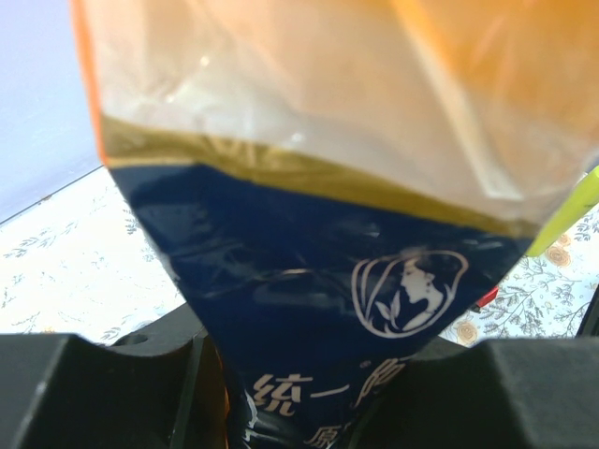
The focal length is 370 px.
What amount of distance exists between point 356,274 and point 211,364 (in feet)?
0.13

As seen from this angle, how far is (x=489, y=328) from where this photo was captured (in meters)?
0.49

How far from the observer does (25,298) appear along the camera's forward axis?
1.570ft

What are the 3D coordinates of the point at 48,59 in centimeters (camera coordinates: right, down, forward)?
(-32.7, -22.6, 48.6)

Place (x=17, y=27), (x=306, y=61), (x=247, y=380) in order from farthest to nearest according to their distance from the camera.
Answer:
1. (x=17, y=27)
2. (x=247, y=380)
3. (x=306, y=61)

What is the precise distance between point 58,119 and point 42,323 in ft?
0.97

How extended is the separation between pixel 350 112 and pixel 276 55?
10mm

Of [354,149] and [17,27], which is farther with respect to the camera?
[17,27]

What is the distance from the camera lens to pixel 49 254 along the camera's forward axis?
517mm

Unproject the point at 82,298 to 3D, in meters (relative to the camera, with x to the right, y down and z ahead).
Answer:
(-0.278, 0.094, 0.483)

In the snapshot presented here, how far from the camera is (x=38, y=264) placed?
507 millimetres

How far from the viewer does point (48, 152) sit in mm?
556

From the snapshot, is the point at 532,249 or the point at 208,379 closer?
the point at 208,379

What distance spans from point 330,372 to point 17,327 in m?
0.54

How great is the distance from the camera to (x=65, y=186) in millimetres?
596

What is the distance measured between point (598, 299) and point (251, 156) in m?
0.68

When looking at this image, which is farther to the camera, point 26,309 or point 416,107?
point 26,309

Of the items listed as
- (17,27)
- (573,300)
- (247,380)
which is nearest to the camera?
(247,380)

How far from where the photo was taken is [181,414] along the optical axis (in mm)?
62

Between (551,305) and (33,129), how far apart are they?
787 mm

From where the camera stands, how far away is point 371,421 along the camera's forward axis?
72 mm

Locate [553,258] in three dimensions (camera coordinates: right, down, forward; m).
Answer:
(0.408, 0.048, 0.566)

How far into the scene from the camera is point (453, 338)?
1.584ft
